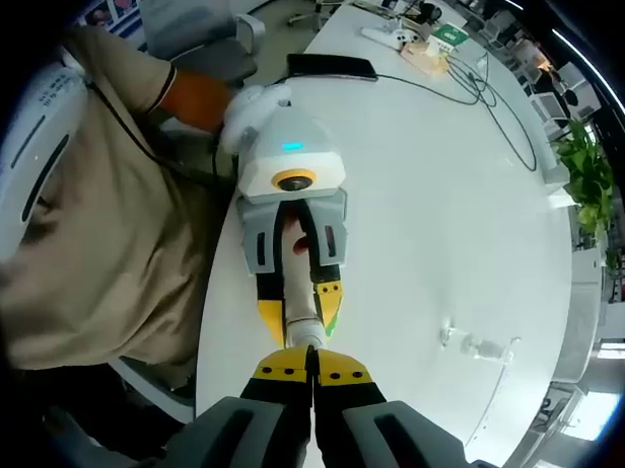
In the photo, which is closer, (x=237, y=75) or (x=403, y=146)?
(x=403, y=146)

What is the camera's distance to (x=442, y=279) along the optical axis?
262 mm

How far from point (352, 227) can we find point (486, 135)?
448 mm

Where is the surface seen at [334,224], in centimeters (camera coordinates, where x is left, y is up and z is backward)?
(-1.8, 0.8, -17.7)

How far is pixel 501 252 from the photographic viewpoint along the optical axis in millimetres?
291

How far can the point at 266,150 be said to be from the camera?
103 millimetres

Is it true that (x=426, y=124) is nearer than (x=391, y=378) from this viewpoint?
No

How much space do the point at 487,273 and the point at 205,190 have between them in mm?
490

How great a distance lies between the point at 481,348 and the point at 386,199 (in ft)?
0.771

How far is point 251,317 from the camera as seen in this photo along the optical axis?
0.222 m

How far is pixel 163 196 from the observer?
234 millimetres

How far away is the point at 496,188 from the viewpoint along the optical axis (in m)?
0.318

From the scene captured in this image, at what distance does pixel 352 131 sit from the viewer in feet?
0.933

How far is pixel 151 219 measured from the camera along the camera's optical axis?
8.34 inches

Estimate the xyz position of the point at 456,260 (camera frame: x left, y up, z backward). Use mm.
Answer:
(-216, -38, -271)

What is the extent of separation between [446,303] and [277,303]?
246 mm

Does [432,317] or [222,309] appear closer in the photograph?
[222,309]
